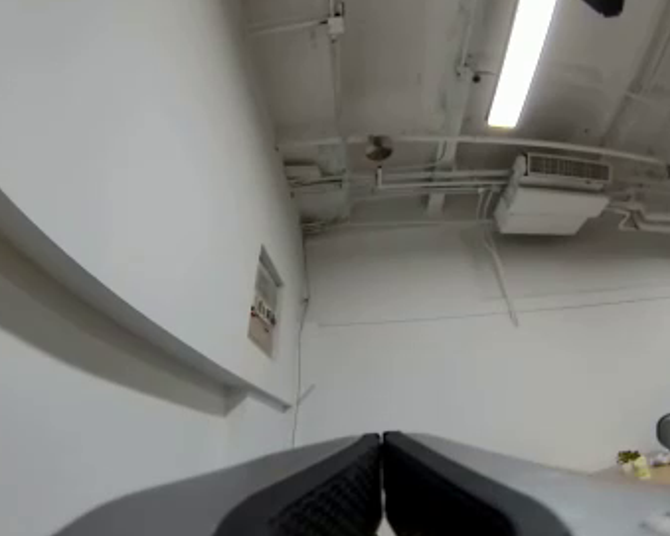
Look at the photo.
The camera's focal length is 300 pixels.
Between the point at 206,129 and the point at 421,384, the one closer to the camera is the point at 206,129.
The direct distance between the point at 611,184 and the point at 437,182 works out to 1.81 m.
As for the point at 566,88 and the point at 611,184, the farther away is the point at 611,184.
The range from the camera to the point at 250,190 is 1.47 m.
